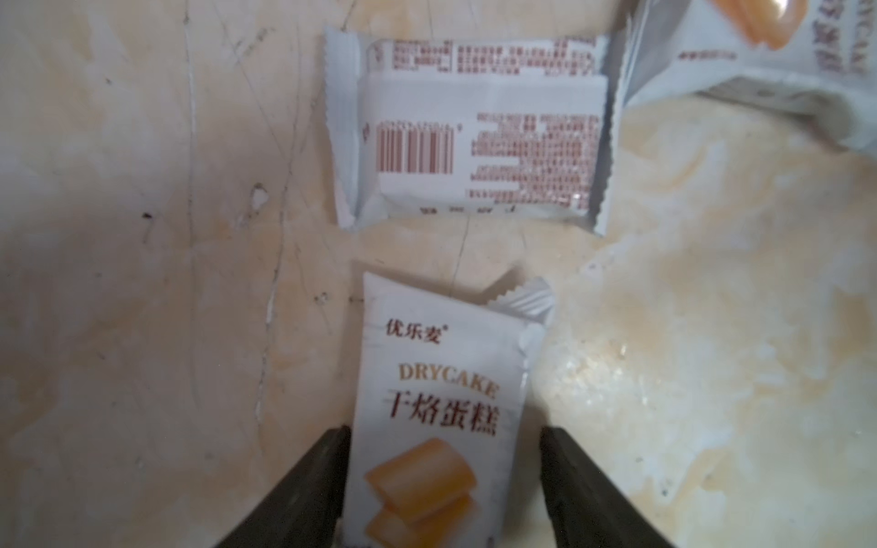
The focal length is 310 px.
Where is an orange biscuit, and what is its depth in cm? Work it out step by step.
Pixel: (436, 379)
Endpoints: (355, 405), (520, 419)
Size in the image = √((520 − 355)² + (419 − 405)²) = 166 px
Physical size ≈ 4.4 cm
Distance from the camera = focal length × physical size ÷ size in the image = 310 × 4.4 ÷ 166 = 8.2 cm
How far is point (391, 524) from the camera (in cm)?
7.8
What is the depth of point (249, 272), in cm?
9.7
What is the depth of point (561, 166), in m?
0.081
